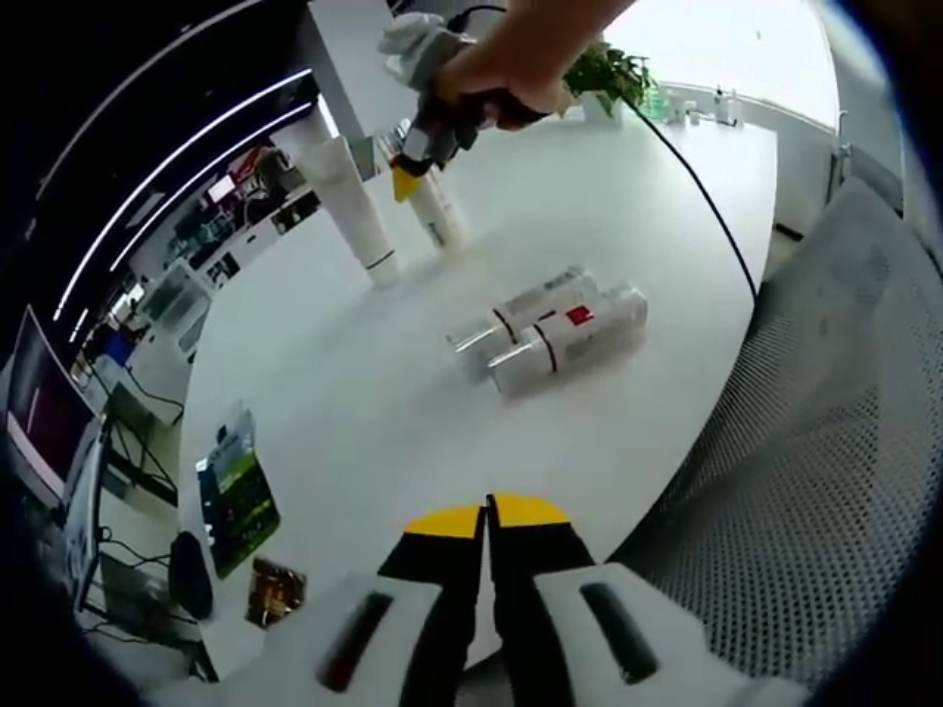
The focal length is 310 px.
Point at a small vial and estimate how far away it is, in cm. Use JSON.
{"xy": [568, 338], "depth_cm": 19.1}
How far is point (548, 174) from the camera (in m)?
0.470
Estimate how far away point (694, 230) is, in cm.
27.0
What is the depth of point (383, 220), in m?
0.530
